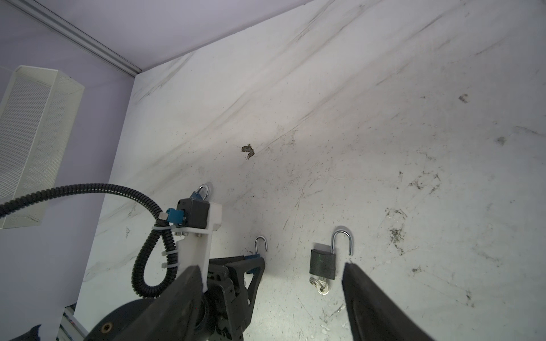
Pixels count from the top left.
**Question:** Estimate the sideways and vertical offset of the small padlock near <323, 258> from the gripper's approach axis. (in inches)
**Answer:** 3 inches to the right, 5 inches down

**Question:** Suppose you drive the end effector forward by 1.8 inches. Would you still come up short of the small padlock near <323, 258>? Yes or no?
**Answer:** Yes

